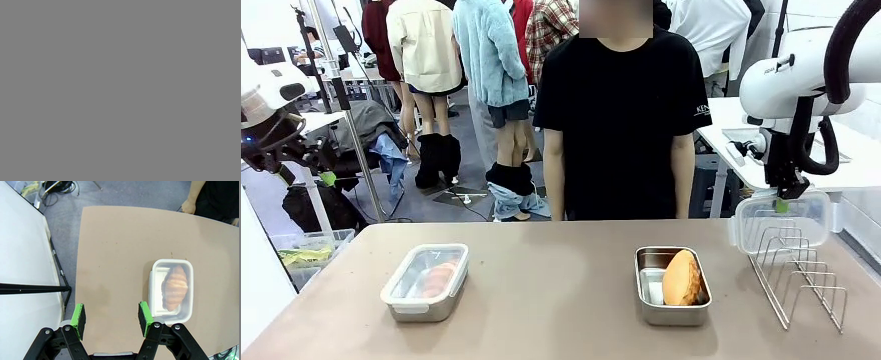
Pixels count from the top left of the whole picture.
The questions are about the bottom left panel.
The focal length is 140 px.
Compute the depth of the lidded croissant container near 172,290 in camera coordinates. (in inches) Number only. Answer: 16.6
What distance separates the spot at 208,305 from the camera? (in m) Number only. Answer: 0.416
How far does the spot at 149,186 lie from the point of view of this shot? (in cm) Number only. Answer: 145.1
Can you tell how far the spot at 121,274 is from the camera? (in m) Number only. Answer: 0.429
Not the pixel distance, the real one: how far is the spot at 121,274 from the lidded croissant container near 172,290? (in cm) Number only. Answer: 18.0
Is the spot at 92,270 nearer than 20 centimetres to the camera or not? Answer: No.
